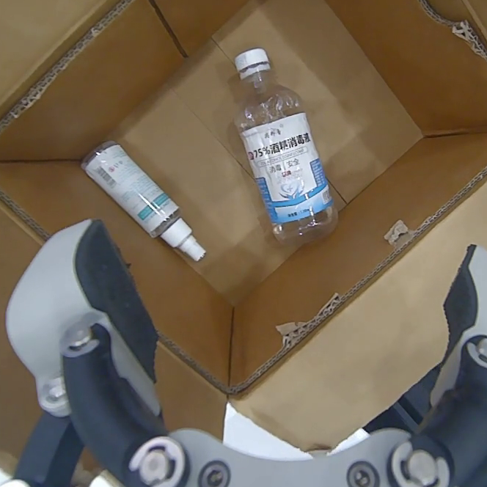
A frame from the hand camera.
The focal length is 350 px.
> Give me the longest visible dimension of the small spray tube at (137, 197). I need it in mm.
Around 141 mm
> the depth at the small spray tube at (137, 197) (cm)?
Around 32.6 cm
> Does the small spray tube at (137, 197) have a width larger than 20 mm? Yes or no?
Yes
